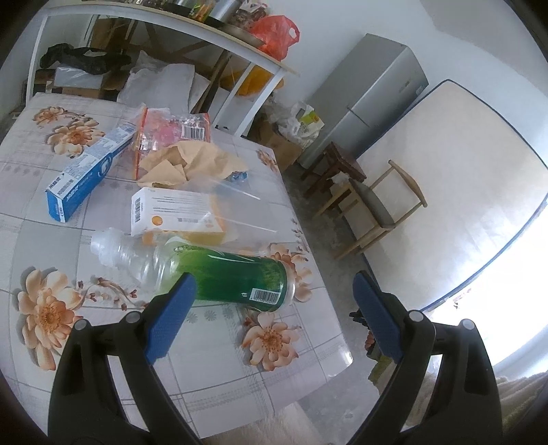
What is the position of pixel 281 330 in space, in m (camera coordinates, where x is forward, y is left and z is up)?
(0.268, -0.009, -0.159)

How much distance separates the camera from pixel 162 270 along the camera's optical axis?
0.170 meters

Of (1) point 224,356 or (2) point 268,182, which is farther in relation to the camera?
(2) point 268,182

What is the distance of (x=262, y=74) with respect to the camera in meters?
1.375

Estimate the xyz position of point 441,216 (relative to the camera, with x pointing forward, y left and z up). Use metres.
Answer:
(1.211, -1.247, 0.012)

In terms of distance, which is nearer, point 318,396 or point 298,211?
point 318,396

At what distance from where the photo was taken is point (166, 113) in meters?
0.301

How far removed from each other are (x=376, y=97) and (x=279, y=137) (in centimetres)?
101.0

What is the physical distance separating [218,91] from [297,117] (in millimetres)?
909

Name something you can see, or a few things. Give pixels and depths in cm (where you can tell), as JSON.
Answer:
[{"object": "flowered table", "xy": [51, 246]}, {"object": "chair", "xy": [377, 205], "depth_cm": 131.9}, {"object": "blue toothpaste box", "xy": [86, 178]}, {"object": "green-labelled plastic bottle", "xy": [219, 274], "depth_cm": 20.4}, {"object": "clear pink packet", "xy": [168, 132]}]

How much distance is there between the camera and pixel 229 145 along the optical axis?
20.21 inches

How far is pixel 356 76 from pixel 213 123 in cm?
138.9

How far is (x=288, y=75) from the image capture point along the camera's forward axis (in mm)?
1774

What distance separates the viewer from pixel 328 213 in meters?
1.757

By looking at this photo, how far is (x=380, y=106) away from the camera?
159.1 centimetres

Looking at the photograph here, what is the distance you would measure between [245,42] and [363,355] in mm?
1583

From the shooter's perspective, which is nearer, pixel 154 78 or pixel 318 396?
pixel 318 396

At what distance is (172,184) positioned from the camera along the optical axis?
0.277 m
